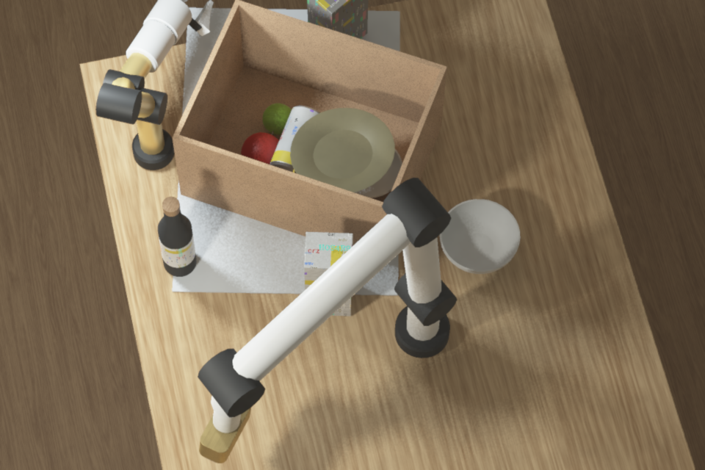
1. Estimate the camera's range to the plate @ (x=343, y=148). Roughly is fine.
Approximately 3.8 m.
2. Let me know how far beyond pixel (x=405, y=385) pixel (x=664, y=74) sits along the viewing direction. Roughly is fine.
Approximately 1.2 m.
3. How far from the camera would you say the bowl @ (x=480, y=236) is? Roughly is fine.
Approximately 3.9 m.
